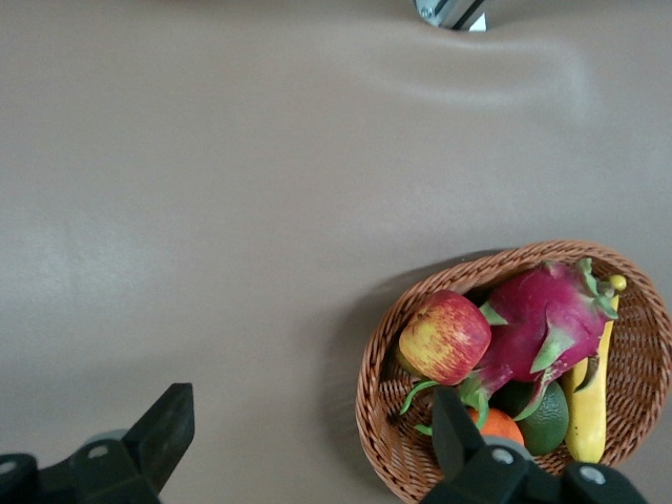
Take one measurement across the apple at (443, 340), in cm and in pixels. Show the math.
Physical size ≈ 7.0 cm
Edges: (421, 374), (470, 301)
Apparent size = √((470 − 421)² + (374 − 301)²) = 88 px
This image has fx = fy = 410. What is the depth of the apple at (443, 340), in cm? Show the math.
Depth = focal length × physical size / apparent size = 410 × 7.0 / 88 = 32.6 cm
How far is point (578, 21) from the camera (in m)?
0.478
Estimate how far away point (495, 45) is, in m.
0.459
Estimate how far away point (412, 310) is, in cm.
37.1
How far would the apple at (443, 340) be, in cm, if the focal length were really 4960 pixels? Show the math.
Depth = focal length × physical size / apparent size = 4960 × 7.0 / 88 = 394.5 cm
